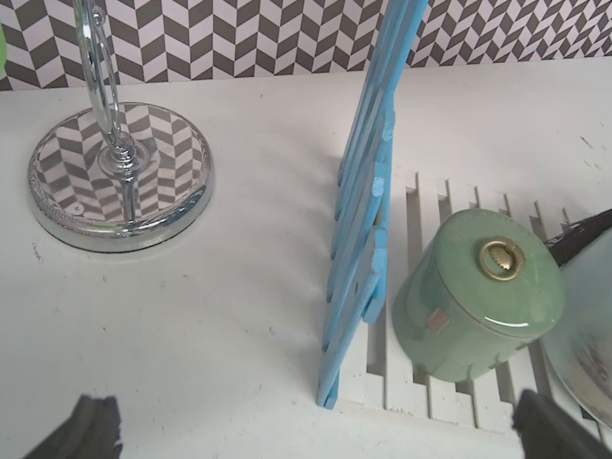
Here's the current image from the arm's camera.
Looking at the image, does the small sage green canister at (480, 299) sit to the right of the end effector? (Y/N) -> Y
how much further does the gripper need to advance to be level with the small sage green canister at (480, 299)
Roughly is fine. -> 5 in
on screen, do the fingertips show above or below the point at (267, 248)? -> below
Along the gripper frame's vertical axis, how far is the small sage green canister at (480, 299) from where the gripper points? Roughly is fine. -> down 3 in
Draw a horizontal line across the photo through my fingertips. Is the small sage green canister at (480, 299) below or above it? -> above
